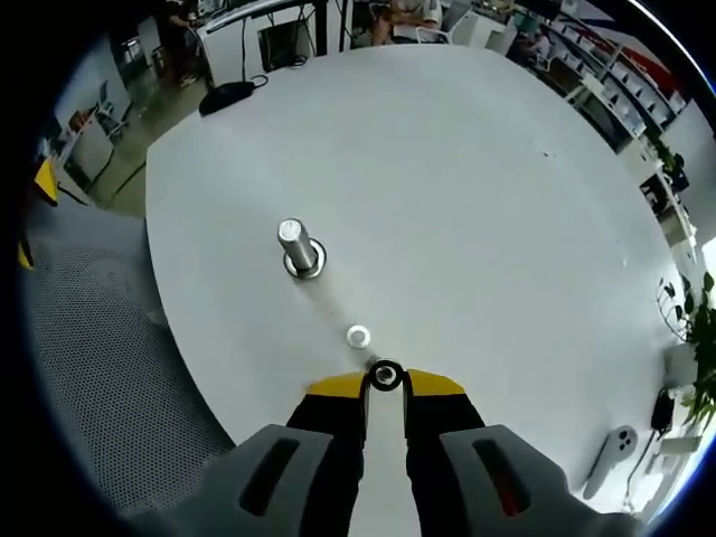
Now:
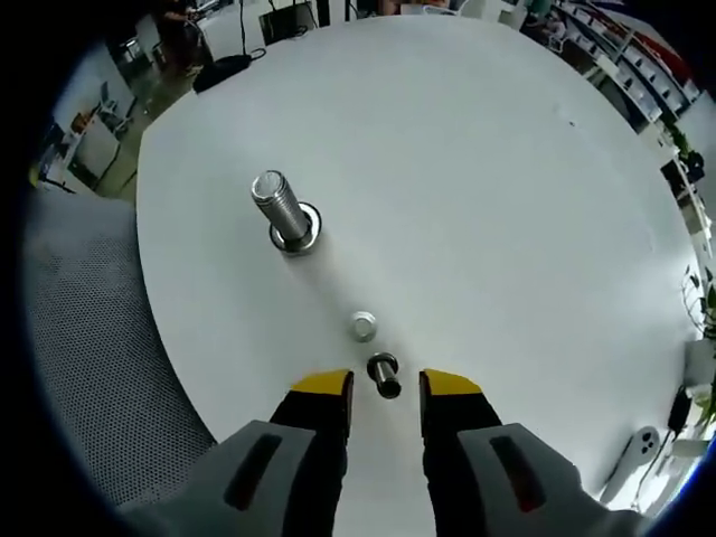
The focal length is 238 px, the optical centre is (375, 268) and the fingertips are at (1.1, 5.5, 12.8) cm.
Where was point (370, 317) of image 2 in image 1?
[365, 330]
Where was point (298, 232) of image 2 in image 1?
[307, 263]
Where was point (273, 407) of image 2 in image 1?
[290, 411]
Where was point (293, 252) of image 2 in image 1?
[302, 278]
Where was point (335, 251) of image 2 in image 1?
[337, 277]
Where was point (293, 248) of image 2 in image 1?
[303, 276]
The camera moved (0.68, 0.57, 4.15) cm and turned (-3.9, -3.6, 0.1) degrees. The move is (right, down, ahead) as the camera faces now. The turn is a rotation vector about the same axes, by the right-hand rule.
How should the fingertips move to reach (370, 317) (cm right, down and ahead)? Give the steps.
Same point in image 1: (365, 330)
Lens distortion: too large to triangulate
Depth by eye ≈ 15.4 cm
Right of the camera = (x − centre x) × depth ÷ focal length = (370 − 375) × 15.4 ÷ 238 = -0.3 cm
Down from the camera = (y − centre y) × depth ÷ focal length = (317 − 268) × 15.4 ÷ 238 = 3.2 cm
Offset = (right, down, depth) − fingertips = (-0.3, 3.2, 15.4) − (1.1, 5.5, 12.8) = (-1.4, -2.3, 2.6) cm
Between the fingers? no
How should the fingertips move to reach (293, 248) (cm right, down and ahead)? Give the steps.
Same point in image 1: (303, 276)
Lens distortion: small
With the camera's turn undone = (303, 276) rotated by (3.9, 3.6, -0.1) degrees = (319, 260)
Disparity in x = 319 − 293 = 26 px
Pixels from centre = 319 − 375 = -56 px
Depth = (focal length × move right − pixels from centre × move ahead) ÷ disparity = (238 × 0.68 − (-56) × 4.15) ÷ 26 = (161.84 − (-232.4)) ÷ 26 = 394.24 ÷ 26 = 15.2 cm
Right of the camera ≈ -5.5 cm
Down from the camera ≈ -1.3 cm
Offset = (right, down, depth) − fingertips = (-5.5, -1.3, 15.2) − (1.1, 5.5, 12.8) = (-6.6, -6.8, 2.4) cm
Between the fingers? no
